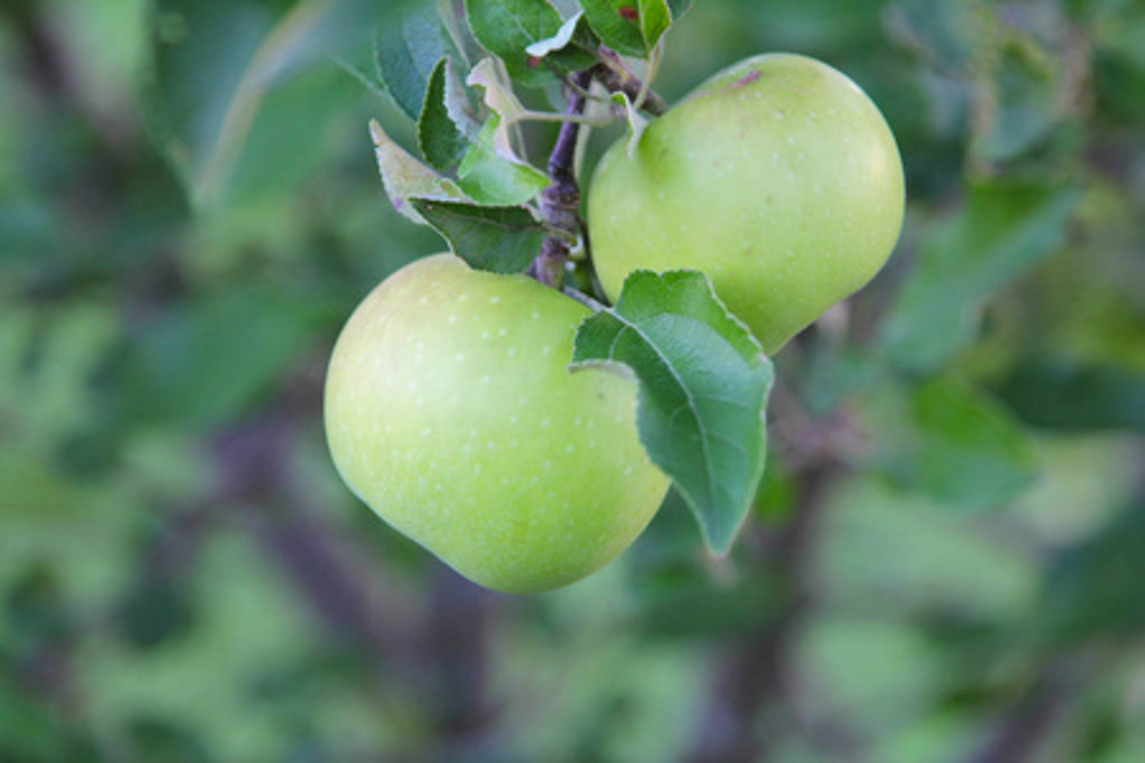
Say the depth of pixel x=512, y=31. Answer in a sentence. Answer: In camera coordinates, pixel x=512, y=31 has a depth of 35.2 centimetres.
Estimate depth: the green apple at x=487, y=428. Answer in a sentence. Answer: As far as I can tell, the green apple at x=487, y=428 is 36.0 centimetres from the camera.
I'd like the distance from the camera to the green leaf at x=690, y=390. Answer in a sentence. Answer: The z-distance from the camera to the green leaf at x=690, y=390 is 33.2 centimetres.
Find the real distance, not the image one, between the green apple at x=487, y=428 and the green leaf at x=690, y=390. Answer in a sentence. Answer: The distance from the green apple at x=487, y=428 to the green leaf at x=690, y=390 is 4.9 centimetres.
